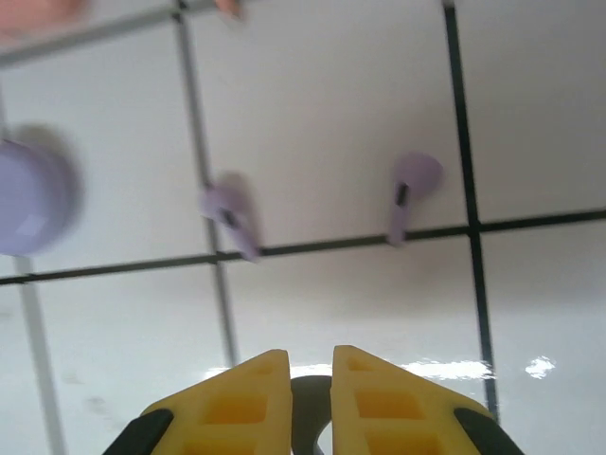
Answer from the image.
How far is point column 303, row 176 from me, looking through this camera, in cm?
The depth is 14.4 cm.
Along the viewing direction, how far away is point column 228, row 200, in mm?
It's 144 mm away.
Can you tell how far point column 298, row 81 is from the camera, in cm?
It's 14.0 cm away.
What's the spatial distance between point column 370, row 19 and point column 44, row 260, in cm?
Somewhere around 17.6 cm.
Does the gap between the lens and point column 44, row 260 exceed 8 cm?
Yes
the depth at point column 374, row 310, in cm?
Approximately 14.3 cm.
